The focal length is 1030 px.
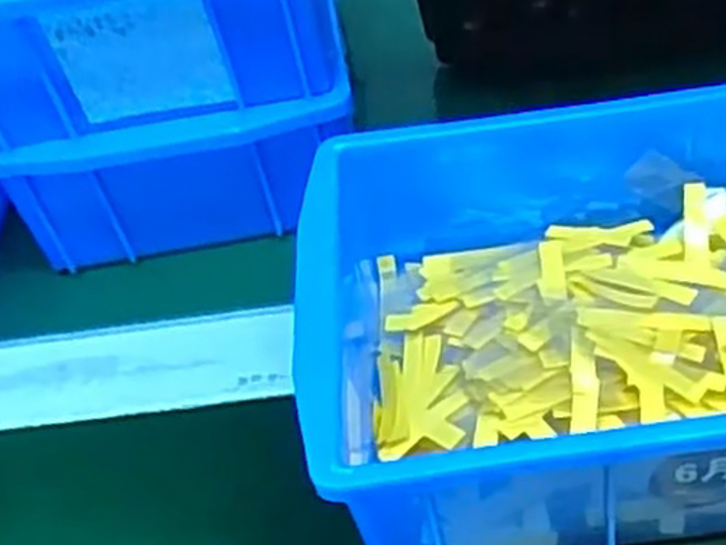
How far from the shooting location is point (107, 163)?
375 millimetres

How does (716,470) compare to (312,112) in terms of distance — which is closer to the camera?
(716,470)

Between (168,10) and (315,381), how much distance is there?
13.8cm

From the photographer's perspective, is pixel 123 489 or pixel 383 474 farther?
pixel 123 489

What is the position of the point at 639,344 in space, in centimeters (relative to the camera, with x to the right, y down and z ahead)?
(8.3, 2.1, 30.0)

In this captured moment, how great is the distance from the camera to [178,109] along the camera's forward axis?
36.3cm

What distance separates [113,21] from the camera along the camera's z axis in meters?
0.34

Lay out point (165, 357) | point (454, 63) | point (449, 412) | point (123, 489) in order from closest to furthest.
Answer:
point (449, 412) < point (123, 489) < point (165, 357) < point (454, 63)

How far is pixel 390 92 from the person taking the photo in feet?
1.83

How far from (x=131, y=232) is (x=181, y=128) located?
0.05 meters

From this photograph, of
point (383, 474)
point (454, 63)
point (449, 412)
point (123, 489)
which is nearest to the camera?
point (383, 474)

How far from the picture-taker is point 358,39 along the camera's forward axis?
21.32 inches

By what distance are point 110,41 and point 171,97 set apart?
0.03 m

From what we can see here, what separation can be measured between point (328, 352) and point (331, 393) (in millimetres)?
13

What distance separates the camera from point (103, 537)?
32.7cm

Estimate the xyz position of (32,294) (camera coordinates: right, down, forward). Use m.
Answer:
(-0.132, 0.009, 0.432)

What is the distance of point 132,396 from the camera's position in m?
0.36

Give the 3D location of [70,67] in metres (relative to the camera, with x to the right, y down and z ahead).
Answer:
(-0.094, -0.066, 0.350)

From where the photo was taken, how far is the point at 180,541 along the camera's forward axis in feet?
1.05

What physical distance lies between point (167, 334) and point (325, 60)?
113mm

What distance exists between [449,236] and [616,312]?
0.271 feet

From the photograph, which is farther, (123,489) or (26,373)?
(26,373)

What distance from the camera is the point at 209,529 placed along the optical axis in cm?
32.1
